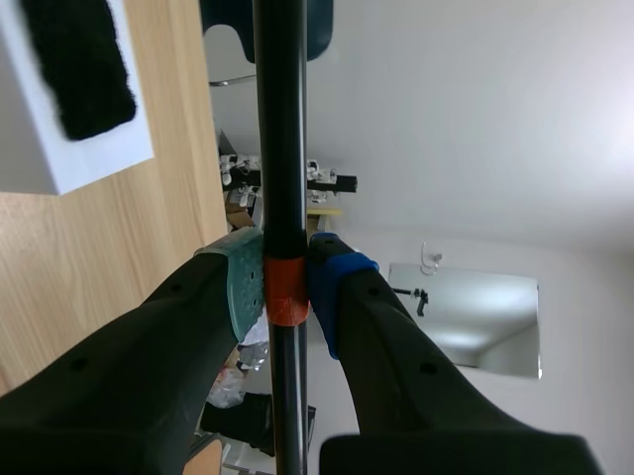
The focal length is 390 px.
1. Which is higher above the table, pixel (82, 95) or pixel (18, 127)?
Pixel (82, 95) is higher.
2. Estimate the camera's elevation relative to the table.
The camera is at 327 millimetres.
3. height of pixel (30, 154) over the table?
Its height is 70 millimetres.
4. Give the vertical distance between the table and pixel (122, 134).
It's 84 millimetres up.
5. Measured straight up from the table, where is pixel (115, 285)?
It's 0 millimetres up.
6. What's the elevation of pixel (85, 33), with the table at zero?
Its height is 91 millimetres.
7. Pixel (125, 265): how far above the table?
It's 0 millimetres up.
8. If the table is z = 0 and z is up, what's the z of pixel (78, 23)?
It's 90 millimetres up.
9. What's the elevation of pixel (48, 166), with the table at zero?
Its height is 80 millimetres.
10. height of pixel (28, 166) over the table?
Its height is 63 millimetres.
